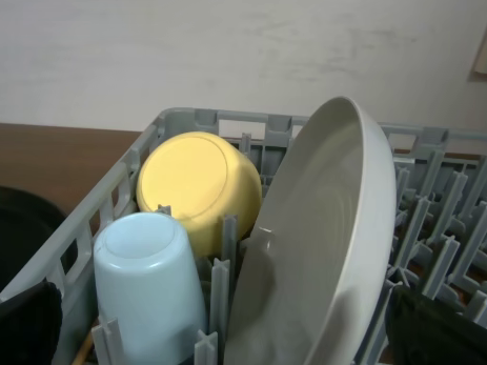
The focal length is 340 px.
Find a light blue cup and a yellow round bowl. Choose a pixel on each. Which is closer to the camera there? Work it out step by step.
Light blue cup: pixel (148, 290), depth ≈ 18.8 cm
Yellow round bowl: pixel (198, 177), depth ≈ 29.5 cm
Compare the depths: 18.8 < 29.5
Closer: light blue cup
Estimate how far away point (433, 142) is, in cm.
41.5
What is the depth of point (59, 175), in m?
0.493
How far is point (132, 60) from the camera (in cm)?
58.2
